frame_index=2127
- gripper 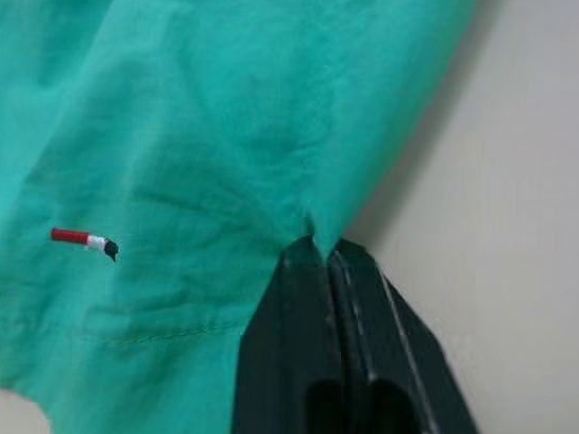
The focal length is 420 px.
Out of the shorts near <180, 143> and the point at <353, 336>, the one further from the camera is the shorts near <180, 143>.
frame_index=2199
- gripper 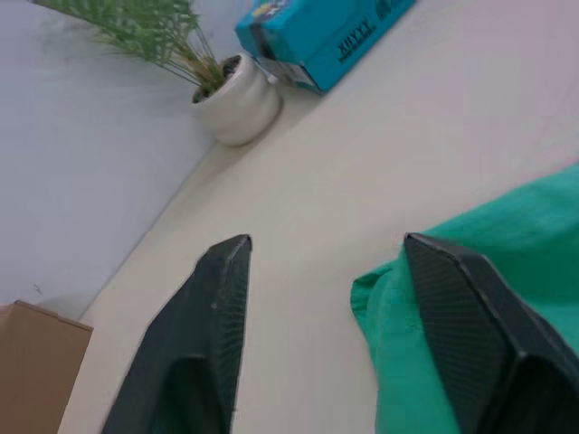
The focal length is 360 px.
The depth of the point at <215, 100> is 430 millimeters.
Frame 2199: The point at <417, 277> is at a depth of 92 millimeters.
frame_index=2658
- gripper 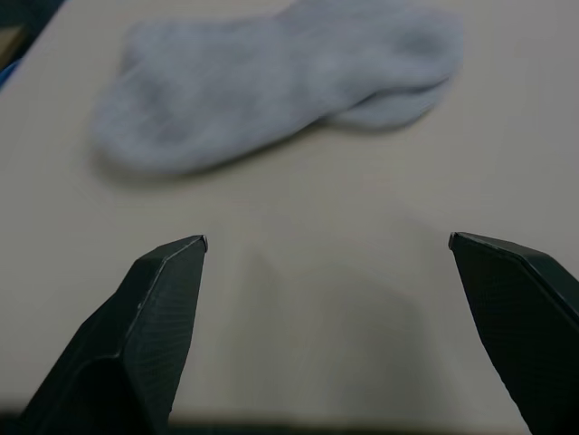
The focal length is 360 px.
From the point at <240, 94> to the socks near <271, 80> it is 17 millimeters.
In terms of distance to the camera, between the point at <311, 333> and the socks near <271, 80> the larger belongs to the socks near <271, 80>.
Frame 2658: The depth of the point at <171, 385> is 69 millimeters.
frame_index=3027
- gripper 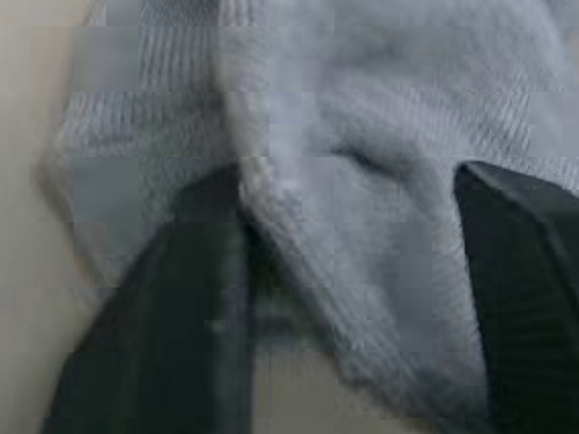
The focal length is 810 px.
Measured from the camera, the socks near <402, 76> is 116 millimeters away.
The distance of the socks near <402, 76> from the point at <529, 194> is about 41 millimeters.
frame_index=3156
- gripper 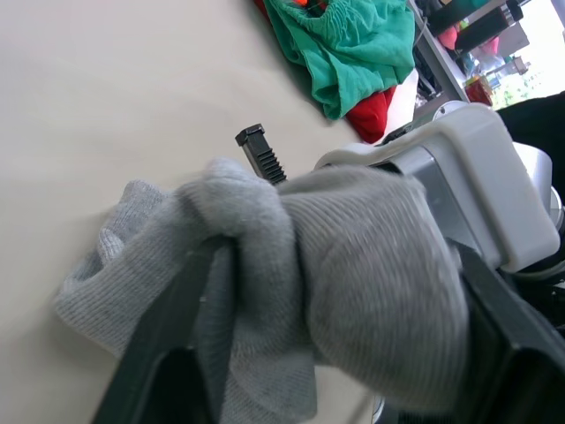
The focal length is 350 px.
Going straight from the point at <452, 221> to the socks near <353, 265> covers 42 millimeters.
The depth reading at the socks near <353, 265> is 68 millimeters.
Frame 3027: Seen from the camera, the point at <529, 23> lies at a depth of 130 millimeters.
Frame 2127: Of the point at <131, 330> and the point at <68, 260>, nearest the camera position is the point at <131, 330>.
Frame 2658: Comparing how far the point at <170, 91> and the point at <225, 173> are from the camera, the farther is the point at <170, 91>.
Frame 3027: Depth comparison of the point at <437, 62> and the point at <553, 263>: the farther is the point at <437, 62>.
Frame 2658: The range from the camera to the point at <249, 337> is 116 millimeters.
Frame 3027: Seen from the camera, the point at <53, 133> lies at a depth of 101 millimeters.
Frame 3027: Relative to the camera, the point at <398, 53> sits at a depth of 115 millimeters.
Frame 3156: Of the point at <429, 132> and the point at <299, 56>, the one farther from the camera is the point at <299, 56>.
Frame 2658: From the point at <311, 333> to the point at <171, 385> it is 55 millimeters.
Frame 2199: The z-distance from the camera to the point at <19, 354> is 370 millimeters.
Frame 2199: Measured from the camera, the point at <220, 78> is 449 millimeters away.
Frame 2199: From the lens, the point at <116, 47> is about 434 millimeters away.
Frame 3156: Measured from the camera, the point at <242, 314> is 87 millimeters away.
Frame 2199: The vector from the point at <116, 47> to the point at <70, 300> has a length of 338 millimeters.
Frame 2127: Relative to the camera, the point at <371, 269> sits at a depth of 76 millimeters.
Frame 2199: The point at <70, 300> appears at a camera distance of 482 millimeters.
